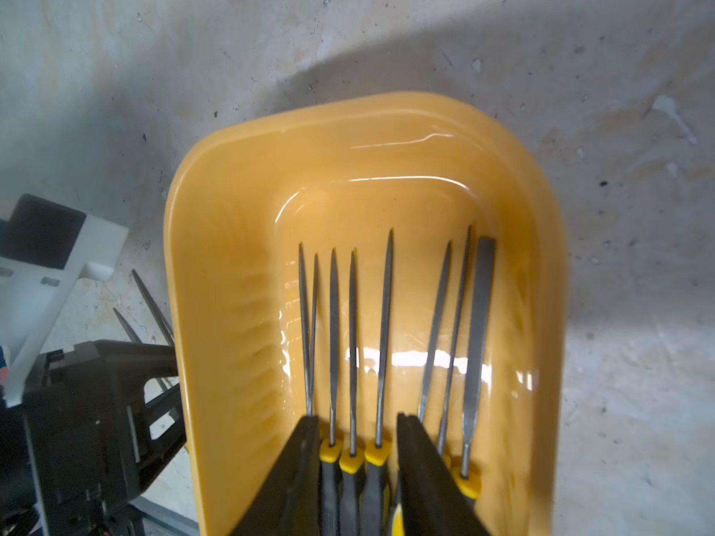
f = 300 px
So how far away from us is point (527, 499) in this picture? 9.7 centimetres
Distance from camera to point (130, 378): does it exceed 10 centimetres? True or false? true
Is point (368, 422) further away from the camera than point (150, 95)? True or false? false
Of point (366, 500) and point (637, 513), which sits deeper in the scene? point (366, 500)
